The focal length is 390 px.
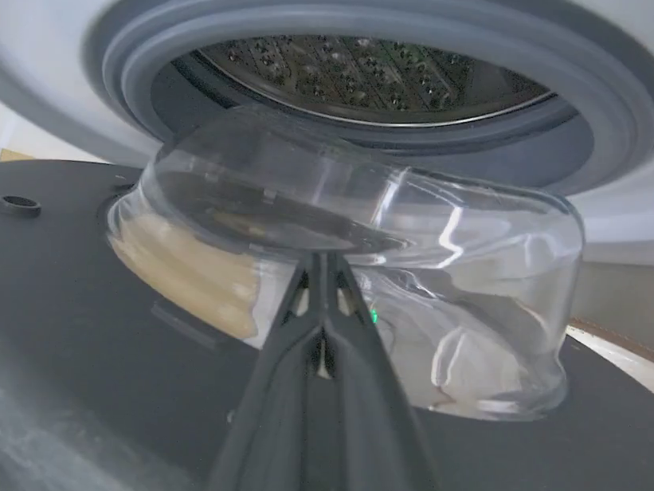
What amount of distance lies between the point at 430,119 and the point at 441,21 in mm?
316

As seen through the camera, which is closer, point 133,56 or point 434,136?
point 133,56

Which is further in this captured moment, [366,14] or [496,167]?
[496,167]

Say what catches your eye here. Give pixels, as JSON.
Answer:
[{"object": "glass bowl", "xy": [483, 276]}, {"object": "grey rubber ring", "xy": [603, 94]}]

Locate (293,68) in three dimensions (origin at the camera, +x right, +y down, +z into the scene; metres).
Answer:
(-0.040, -0.212, 0.461)

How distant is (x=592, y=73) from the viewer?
0.151m

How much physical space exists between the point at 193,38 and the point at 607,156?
0.225m

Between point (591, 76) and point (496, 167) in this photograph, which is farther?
point (496, 167)

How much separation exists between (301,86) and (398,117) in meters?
0.123

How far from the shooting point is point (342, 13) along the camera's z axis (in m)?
0.133

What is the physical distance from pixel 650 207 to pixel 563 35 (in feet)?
0.747

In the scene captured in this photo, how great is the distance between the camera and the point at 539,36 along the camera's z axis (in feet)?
0.442

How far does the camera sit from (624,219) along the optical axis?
329 mm

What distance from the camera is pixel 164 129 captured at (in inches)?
11.68

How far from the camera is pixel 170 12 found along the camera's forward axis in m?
0.155

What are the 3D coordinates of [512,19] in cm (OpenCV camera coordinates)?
(6.2, -7.5, 13.0)

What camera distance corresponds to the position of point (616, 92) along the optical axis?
0.526 ft

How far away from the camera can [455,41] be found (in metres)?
0.140
